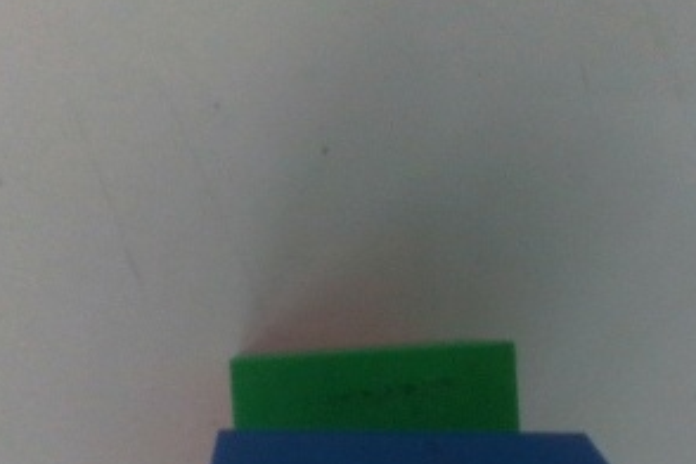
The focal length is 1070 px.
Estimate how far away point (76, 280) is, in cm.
26.9
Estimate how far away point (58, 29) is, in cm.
26.6
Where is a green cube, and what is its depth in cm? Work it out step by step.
Pixel: (436, 384)
Edges: (233, 385), (514, 385)
Span in the image = 514 - 233 = 281 px
True span ~ 5.2 cm
Distance from the camera = focal length * true span / span in the image = 1070 * 5.2 / 281 = 19.8 cm
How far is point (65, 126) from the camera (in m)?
0.267
